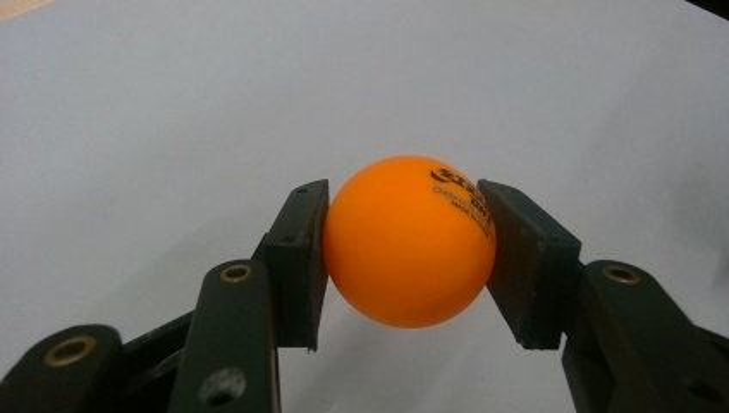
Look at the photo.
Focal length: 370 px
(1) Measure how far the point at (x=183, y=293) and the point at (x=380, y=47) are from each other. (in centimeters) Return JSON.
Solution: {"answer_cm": 17.5}
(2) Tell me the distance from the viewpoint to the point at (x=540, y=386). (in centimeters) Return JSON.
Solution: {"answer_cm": 14.3}
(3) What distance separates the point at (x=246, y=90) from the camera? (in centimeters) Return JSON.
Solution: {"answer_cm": 19.7}
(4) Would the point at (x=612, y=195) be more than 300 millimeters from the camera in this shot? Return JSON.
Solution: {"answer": false}
